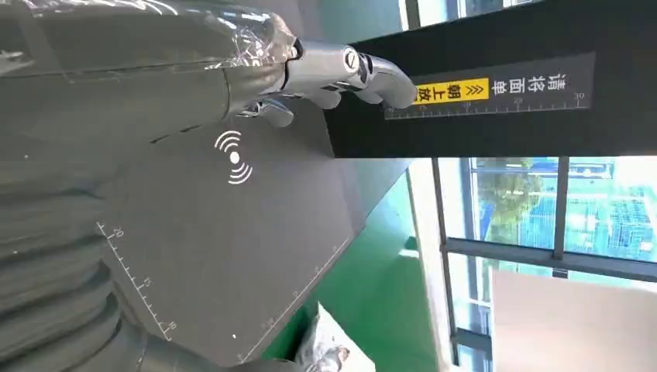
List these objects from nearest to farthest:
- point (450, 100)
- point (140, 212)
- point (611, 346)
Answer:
point (140, 212)
point (450, 100)
point (611, 346)

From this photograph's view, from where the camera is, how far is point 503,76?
31.3 cm

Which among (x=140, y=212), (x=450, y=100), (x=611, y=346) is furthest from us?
(x=611, y=346)

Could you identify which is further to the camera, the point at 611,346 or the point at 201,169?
the point at 611,346

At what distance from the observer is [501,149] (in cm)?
34.3

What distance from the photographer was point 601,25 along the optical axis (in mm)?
260

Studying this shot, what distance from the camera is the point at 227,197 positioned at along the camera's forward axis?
0.324 meters

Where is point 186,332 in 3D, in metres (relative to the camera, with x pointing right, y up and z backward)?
(-0.129, -0.126, -0.288)

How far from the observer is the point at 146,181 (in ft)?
0.841

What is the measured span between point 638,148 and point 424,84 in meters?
0.196

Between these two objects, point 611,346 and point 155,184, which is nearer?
point 155,184

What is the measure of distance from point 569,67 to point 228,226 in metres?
0.340

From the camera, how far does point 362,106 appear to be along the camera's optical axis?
41.5 cm

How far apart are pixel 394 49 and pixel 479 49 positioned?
89mm

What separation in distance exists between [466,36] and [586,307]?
8.962 feet

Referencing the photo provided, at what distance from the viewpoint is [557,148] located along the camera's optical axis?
31.3cm

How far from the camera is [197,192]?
0.969 feet

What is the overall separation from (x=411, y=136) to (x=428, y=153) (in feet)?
0.094

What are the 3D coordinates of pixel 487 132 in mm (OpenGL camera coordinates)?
(160, 57, -344)

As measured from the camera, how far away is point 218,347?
1.044ft

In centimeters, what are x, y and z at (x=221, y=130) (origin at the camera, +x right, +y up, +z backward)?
(-10.7, 5.5, -31.6)

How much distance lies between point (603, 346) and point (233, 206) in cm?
299.3

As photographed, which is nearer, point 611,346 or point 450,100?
point 450,100
